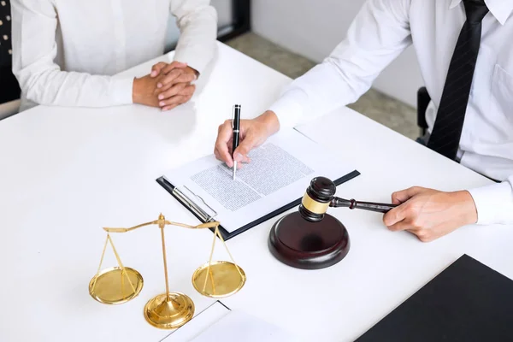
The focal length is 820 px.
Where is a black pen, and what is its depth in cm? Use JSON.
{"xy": [235, 133], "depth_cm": 116.5}
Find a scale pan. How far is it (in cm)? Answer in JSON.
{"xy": [115, 285], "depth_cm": 99.4}
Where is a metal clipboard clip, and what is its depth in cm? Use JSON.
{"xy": [195, 203], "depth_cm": 109.8}
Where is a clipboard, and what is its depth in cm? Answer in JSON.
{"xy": [211, 213], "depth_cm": 108.3}
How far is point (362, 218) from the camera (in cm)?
110.0
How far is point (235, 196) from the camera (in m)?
1.12
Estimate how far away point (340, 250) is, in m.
1.03
